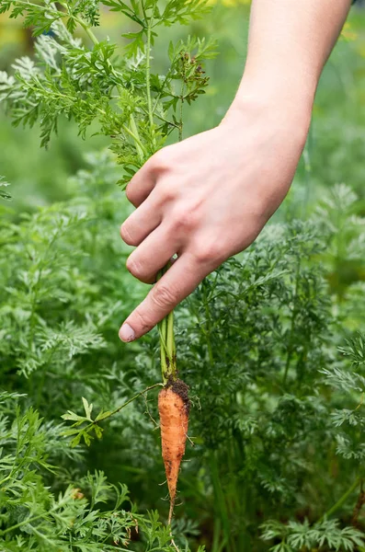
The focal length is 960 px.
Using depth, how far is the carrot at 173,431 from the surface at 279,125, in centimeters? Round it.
23
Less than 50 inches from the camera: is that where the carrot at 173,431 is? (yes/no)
yes
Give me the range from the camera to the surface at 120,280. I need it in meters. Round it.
1.00
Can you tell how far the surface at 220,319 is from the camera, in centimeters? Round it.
77
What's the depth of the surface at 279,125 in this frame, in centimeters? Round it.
64
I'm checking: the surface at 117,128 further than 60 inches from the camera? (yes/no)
no
